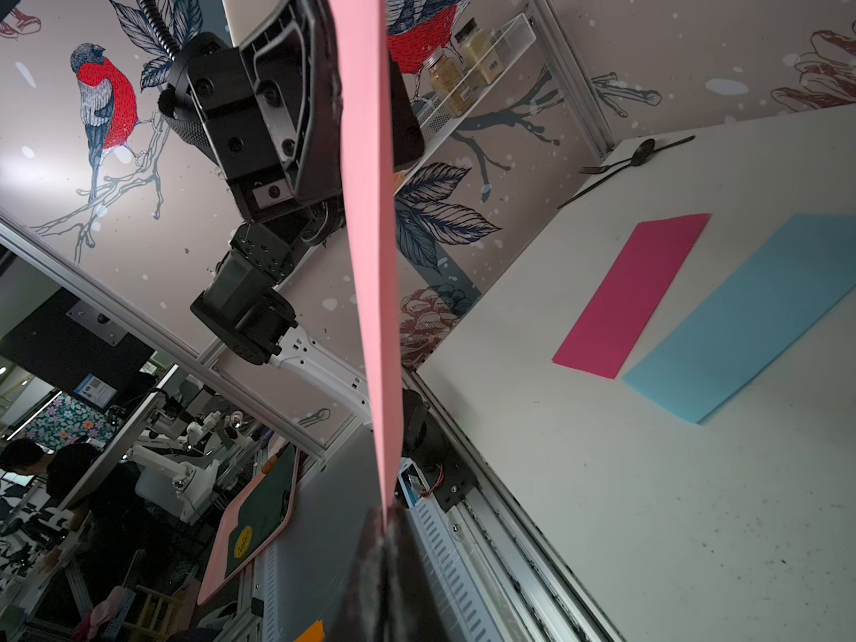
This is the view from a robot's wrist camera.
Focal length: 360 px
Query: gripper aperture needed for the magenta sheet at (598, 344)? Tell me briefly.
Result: 0.099 m
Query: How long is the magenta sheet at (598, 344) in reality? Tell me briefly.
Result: My estimate is 0.297 m.
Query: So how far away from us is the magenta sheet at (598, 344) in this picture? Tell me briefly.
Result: That's 0.557 m.
